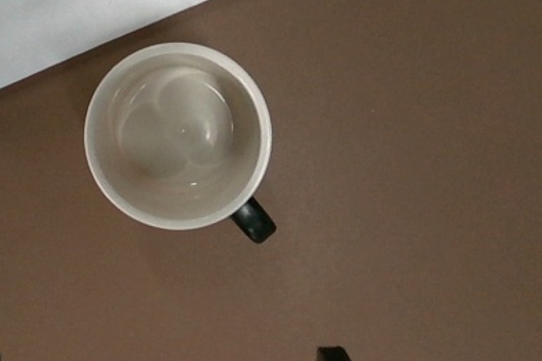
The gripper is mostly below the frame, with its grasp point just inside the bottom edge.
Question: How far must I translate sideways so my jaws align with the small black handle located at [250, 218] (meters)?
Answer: Right by 0.042m

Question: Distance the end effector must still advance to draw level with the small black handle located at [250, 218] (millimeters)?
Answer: About 132mm

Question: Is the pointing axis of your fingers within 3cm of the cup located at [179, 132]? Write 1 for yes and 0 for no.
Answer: 0

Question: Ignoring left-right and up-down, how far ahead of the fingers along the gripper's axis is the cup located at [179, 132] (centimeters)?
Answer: About 20.1cm

